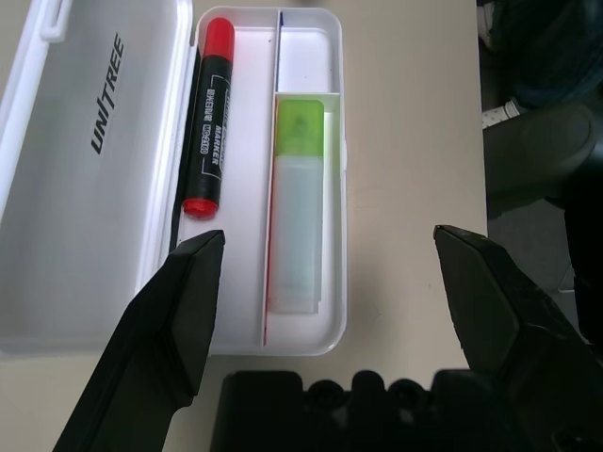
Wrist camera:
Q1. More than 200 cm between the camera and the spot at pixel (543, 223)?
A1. No

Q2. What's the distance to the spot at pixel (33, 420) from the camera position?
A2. About 16.0 cm

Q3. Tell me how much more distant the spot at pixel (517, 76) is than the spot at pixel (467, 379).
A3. About 93.1 cm

